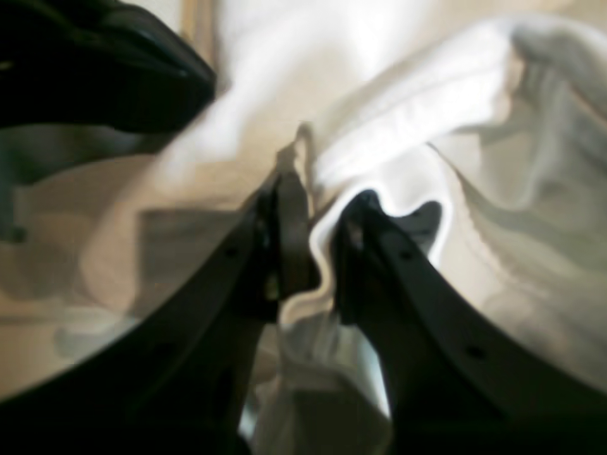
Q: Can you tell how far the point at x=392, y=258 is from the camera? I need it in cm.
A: 7.9 cm
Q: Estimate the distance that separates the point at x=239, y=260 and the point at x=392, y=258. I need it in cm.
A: 3.5 cm
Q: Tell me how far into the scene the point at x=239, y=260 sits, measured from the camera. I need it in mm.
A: 81 mm
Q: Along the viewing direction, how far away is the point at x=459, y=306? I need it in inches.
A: 2.6 in
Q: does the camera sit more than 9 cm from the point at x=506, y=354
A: No
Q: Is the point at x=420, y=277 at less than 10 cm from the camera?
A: Yes
